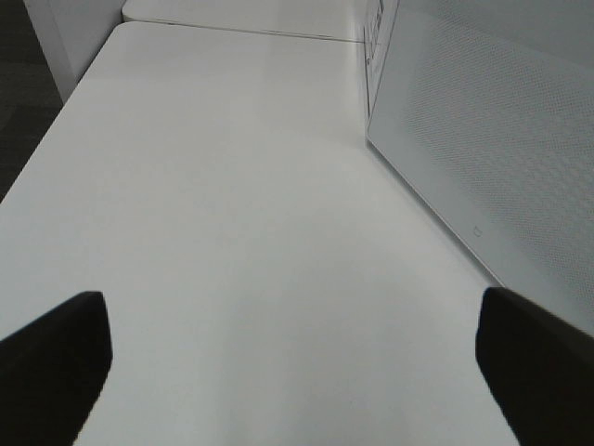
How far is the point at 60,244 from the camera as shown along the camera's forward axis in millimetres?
393

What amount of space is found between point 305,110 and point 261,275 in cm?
23.3

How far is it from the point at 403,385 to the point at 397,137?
233mm

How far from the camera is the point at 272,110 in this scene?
0.535 m

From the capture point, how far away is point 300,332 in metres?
0.354

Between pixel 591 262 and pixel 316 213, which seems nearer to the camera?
pixel 591 262

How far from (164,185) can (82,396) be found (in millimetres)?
355

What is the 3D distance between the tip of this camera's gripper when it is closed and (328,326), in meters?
0.248

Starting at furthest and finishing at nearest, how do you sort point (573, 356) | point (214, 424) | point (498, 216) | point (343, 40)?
point (343, 40) → point (498, 216) → point (214, 424) → point (573, 356)

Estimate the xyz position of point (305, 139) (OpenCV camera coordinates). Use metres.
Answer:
(0.012, -0.070, 0.505)

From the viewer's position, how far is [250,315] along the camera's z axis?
36.1 cm

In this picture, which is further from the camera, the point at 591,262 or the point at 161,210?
the point at 161,210

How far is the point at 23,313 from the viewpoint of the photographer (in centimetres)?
35.1

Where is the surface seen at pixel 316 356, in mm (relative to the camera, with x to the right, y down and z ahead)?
(16, 114, 342)

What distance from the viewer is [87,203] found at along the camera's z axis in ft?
1.396

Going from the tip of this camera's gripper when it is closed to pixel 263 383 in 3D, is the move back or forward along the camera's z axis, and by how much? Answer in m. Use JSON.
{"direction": "forward", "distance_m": 0.206}

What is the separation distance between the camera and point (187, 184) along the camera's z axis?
0.449m

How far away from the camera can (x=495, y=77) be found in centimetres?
33.0

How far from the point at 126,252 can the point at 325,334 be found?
0.595ft

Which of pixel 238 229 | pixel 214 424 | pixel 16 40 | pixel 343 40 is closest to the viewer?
pixel 214 424

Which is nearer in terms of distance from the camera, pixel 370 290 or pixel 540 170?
pixel 540 170

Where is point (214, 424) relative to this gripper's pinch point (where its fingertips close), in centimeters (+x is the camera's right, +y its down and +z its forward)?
(-5.3, 11.5, 18.7)

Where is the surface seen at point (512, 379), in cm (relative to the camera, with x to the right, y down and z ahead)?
(5.0, 4.0, 10.6)

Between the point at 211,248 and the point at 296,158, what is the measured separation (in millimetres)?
143

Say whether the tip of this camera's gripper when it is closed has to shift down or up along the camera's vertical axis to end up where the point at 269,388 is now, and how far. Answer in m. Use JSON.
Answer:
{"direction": "down", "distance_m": 0.099}

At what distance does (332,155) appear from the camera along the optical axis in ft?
1.610

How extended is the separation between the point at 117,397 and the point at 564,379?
30.2 cm
